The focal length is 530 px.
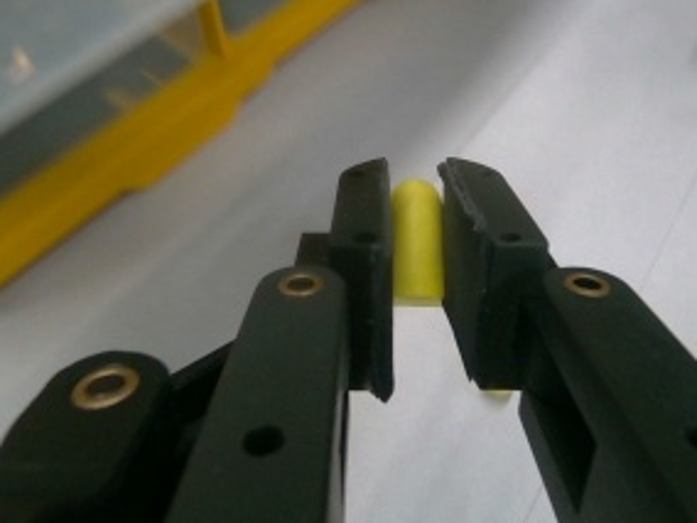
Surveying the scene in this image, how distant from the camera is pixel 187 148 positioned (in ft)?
0.725

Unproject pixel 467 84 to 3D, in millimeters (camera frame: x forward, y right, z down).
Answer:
(253, 58, -86)

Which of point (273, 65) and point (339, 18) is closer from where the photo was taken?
point (273, 65)

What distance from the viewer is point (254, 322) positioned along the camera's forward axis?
0.073 metres

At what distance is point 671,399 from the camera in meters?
0.056

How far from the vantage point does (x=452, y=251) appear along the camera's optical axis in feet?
0.339

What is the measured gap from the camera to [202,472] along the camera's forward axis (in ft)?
0.168

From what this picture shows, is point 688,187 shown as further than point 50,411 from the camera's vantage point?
Yes

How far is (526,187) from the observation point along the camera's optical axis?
222mm

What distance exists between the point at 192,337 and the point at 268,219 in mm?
54

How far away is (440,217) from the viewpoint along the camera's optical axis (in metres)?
0.116

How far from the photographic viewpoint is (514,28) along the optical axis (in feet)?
0.907

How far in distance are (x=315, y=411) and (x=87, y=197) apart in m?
0.167

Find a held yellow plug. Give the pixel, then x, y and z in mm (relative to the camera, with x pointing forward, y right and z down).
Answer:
[418,246], at (112, 15, -3)

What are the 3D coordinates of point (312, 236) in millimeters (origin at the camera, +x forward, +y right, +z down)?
(102, -7, -5)

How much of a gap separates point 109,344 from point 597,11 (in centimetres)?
29.7

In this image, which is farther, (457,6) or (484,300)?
(457,6)
